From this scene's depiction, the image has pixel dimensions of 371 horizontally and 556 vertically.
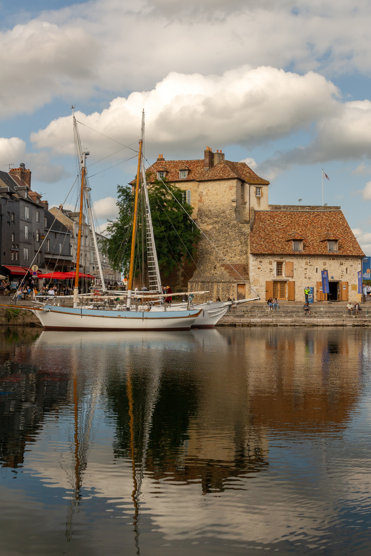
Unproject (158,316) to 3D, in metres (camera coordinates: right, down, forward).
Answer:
(-1.94, 2.85, 37.41)

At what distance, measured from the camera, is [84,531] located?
5543mm

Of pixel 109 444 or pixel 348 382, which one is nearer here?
pixel 109 444

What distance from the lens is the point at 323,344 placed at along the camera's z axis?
91.0ft

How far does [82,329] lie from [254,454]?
30.8 m

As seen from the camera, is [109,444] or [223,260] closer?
[109,444]

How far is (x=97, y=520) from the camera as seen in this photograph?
583cm

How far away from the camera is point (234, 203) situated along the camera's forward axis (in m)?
58.5

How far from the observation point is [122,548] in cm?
523

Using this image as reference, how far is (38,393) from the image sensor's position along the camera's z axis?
518 inches

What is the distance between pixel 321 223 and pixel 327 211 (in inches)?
107

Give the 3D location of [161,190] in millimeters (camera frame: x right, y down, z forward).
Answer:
(-2581, -9462, 55031)

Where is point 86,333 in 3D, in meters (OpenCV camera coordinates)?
(-6.82, 3.85, 35.16)

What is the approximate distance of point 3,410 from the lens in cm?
1120

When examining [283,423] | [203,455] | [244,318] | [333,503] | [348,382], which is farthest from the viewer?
[244,318]

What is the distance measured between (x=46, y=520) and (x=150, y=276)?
34.3m

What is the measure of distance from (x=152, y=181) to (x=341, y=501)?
55.2m

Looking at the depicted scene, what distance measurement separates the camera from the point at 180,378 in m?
15.6

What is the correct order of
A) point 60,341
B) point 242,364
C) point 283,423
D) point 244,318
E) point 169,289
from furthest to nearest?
point 169,289 → point 244,318 → point 60,341 → point 242,364 → point 283,423

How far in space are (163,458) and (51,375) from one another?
9043mm

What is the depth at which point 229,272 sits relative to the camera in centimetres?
5594

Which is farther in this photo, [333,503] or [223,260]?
[223,260]

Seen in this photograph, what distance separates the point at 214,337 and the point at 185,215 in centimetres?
2643
